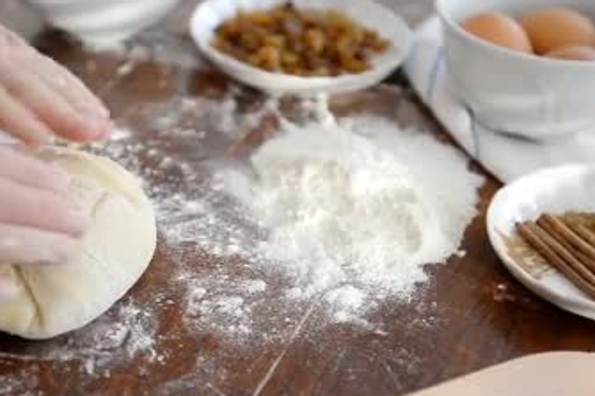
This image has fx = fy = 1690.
the bowl of raisins at (301, 38) depth value:
119.8 centimeters.
the white plate at (304, 0) farther than point (206, 288) by:
27.2 centimeters.
the ball of dough at (91, 260) camera depth:
95.6 centimeters.
farther from camera (the white ceramic bowl at (540, 77) vs point (182, 384)):
The white ceramic bowl at (540, 77).
depth at the pile of white flour at (357, 206):
105.5 centimeters.
